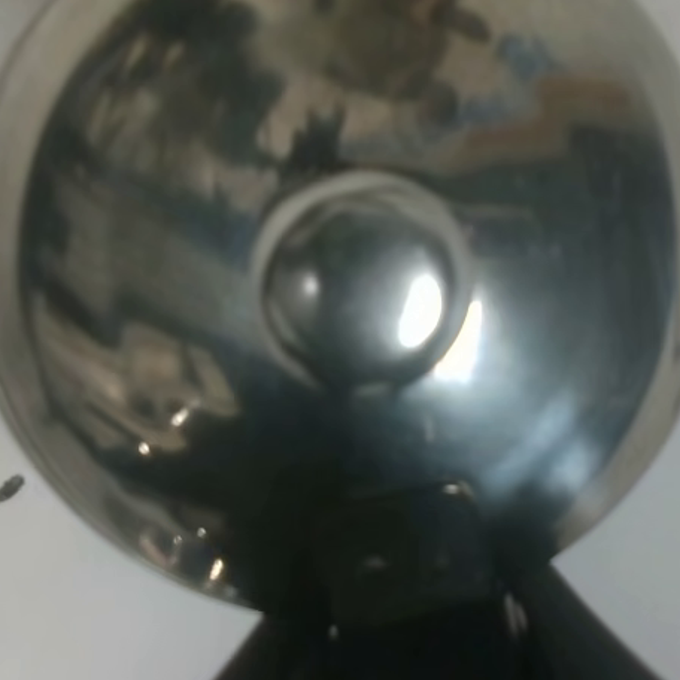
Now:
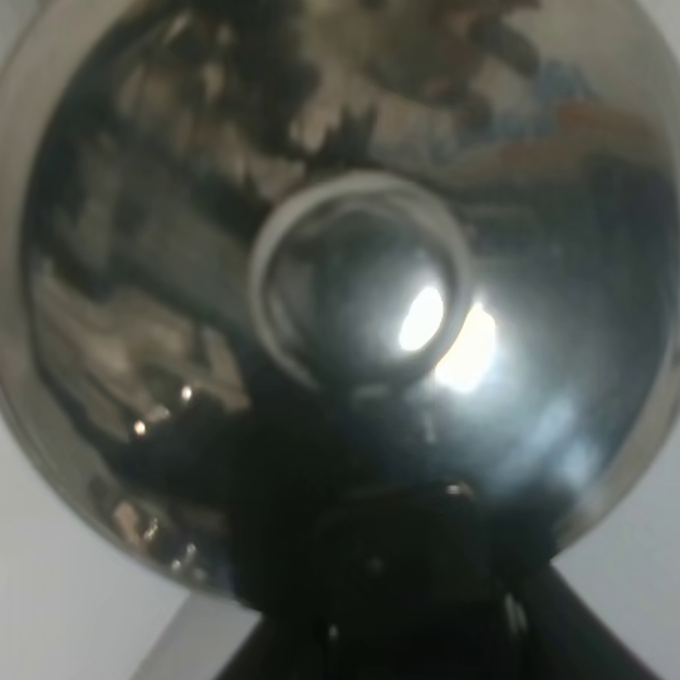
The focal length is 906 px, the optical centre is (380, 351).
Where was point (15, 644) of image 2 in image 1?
[133, 660]
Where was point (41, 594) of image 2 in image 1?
[152, 610]
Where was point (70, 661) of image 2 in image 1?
[187, 673]
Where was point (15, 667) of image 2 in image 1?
out of view
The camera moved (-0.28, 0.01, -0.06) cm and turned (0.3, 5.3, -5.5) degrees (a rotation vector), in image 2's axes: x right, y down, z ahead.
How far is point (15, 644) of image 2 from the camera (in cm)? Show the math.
In image 1: (133, 660)
Lens distortion: small
Without the rotation = (133, 660) rotated by (-0.3, -5.3, 5.5) degrees = (10, 645)
Disparity in x = 10 − 15 = -5 px, too small to triangulate
Depth ≈ 36.1 cm
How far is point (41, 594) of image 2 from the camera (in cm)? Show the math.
In image 1: (152, 610)
Lens distortion: small
Without the rotation = (152, 610) rotated by (-0.3, -5.3, 5.5) degrees = (35, 595)
Disparity in x = 35 − 41 = -6 px, too small to triangulate
Depth ≈ 35.0 cm
